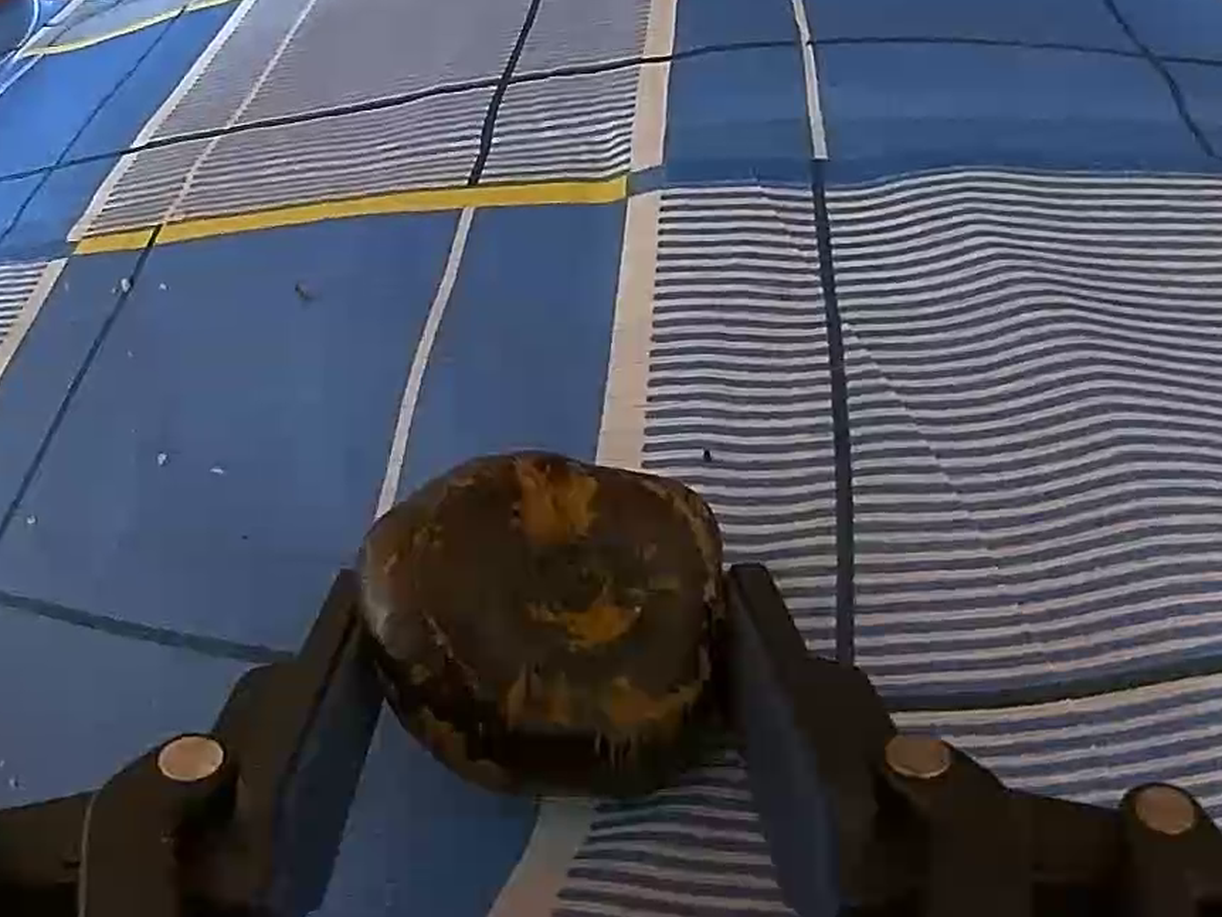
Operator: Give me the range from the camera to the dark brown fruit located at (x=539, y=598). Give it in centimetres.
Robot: Roughly 10.2 cm.
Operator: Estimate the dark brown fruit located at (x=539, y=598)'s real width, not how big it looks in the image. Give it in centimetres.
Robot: Somewhere near 4.4 cm.
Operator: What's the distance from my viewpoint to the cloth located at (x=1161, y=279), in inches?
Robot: 5.3 in, roughly.
